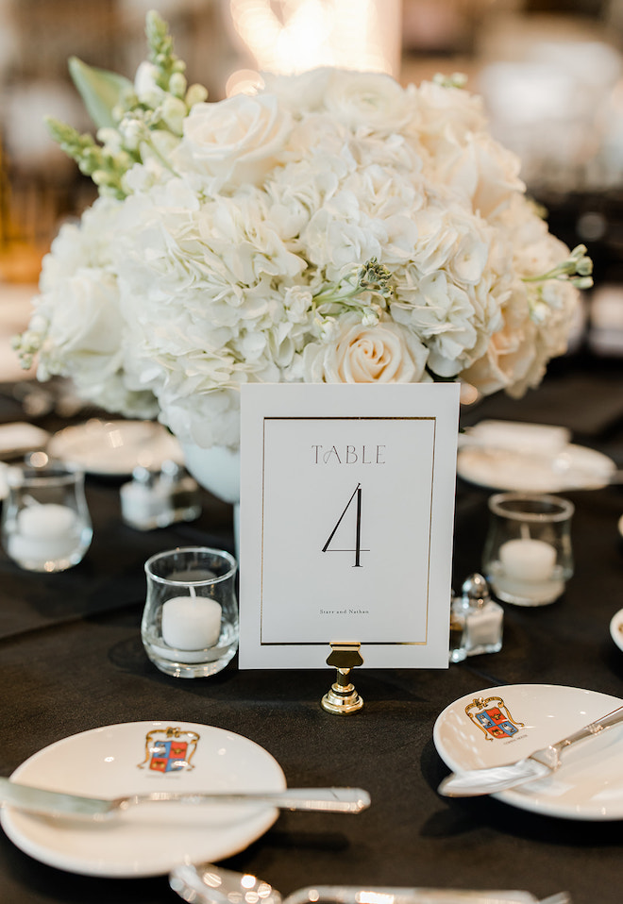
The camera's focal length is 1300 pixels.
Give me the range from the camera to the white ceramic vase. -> Its depth is about 929 millimeters.
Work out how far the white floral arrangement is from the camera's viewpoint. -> Approximately 821 millimeters.
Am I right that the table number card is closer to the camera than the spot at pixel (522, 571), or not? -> Yep.
